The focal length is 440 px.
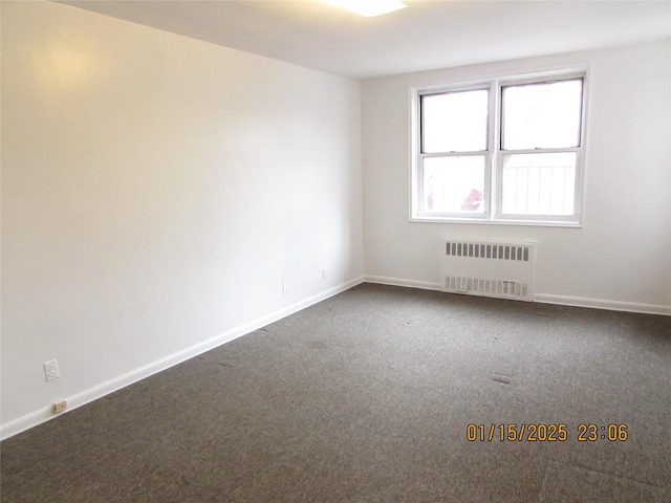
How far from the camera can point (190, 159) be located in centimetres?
338

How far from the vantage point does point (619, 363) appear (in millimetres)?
3164

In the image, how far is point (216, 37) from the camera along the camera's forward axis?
3.32 m

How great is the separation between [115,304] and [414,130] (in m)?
3.70

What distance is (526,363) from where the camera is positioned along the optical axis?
321 cm

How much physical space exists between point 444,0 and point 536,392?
250 centimetres

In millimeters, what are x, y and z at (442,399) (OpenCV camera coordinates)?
(665, 918, 2742)

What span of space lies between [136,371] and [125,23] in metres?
2.34

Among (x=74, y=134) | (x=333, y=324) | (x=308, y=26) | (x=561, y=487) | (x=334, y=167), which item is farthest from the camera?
(x=334, y=167)

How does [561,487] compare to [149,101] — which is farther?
[149,101]

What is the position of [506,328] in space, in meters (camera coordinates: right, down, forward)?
(1.51, 0.68, 3.91)

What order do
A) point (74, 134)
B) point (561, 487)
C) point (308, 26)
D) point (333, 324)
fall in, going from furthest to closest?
point (333, 324) → point (308, 26) → point (74, 134) → point (561, 487)

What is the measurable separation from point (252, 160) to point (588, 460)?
126 inches

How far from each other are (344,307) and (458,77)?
2732 millimetres

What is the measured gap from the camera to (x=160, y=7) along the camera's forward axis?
268 cm

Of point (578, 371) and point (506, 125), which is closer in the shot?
point (578, 371)

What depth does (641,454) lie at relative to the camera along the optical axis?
2168 mm

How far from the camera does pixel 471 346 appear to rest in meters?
3.55

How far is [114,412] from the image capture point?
271 cm

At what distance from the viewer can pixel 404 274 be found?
544cm

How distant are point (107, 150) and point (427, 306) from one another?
3244mm

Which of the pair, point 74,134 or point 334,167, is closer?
point 74,134

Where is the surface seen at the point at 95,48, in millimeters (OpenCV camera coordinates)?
(-1483, -1256, 2742)
